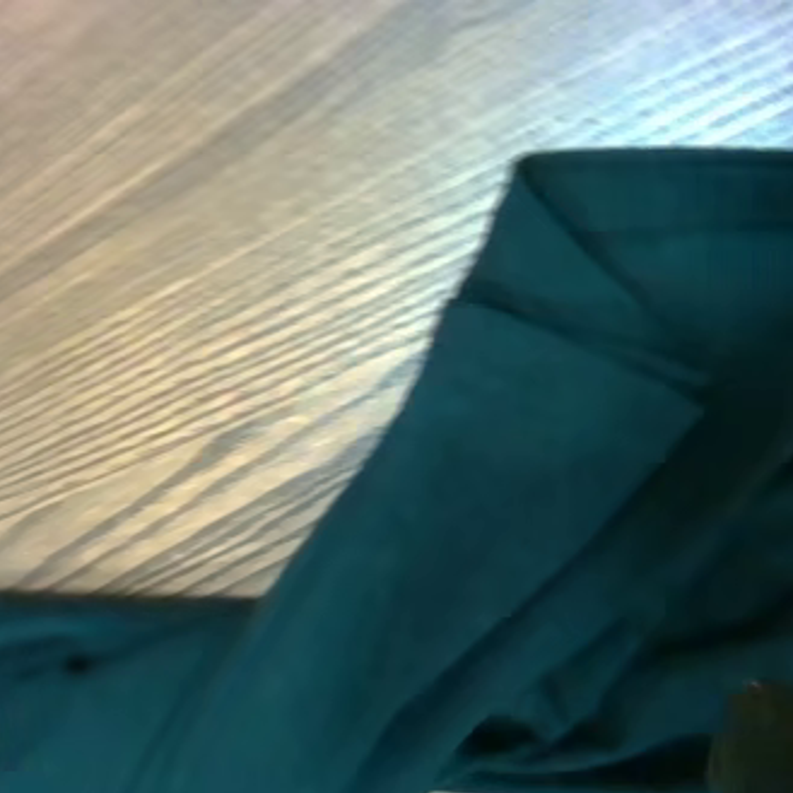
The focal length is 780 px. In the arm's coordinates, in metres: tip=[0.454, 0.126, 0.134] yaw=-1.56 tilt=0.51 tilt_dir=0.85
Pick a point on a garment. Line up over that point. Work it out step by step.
Garment: at (745, 468)
Spot straight below the gripper: (536, 518)
Gap right in the image ≈ 0.051 m
Gap up in the image ≈ 0.015 m
Image right, in the arm's axes = (cos(yaw), sin(yaw)) = (cos(-1.56), sin(-1.56)) = (0.011, -1.000)
Image up, in the arm's axes = (-sin(yaw), cos(yaw)) = (1.000, 0.011)
Move = gap right * image right + gap up * image up = 0.051 * (0.011, -1.000) + 0.015 * (1.000, 0.011) = (0.016, -0.051) m
Goal = tip + move = (0.454, 0.126) + (0.016, -0.051) = (0.470, 0.075) m
Length of the move = sqrt(0.016^2 + (-0.051)^2) = 0.053 m
Already lined up (within 0.02 m)? 0.053 >= 0.02, so no
